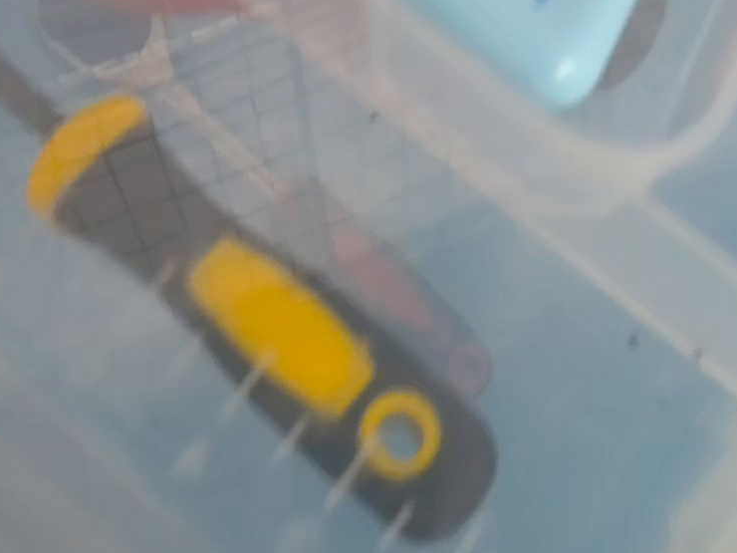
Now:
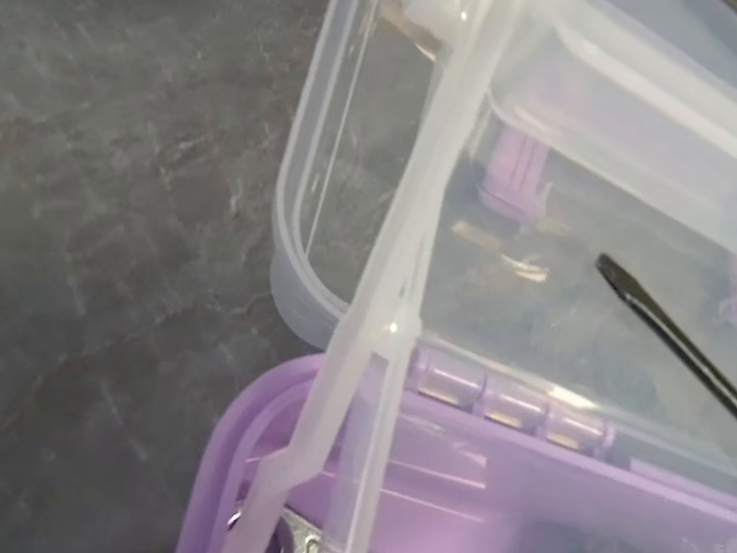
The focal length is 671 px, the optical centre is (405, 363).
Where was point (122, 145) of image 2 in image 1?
out of view
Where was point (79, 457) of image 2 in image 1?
out of view
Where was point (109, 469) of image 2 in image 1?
out of view
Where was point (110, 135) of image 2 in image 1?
out of view
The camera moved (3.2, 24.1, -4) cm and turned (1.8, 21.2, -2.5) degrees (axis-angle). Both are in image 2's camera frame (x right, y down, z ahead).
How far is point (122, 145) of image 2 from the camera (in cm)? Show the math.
Match in image 1: out of view, so can't triangulate
Estimated depth ≈ 18.4 cm
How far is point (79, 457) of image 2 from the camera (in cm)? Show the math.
Match in image 1: out of view, so can't triangulate
Estimated depth ≈ 16.6 cm
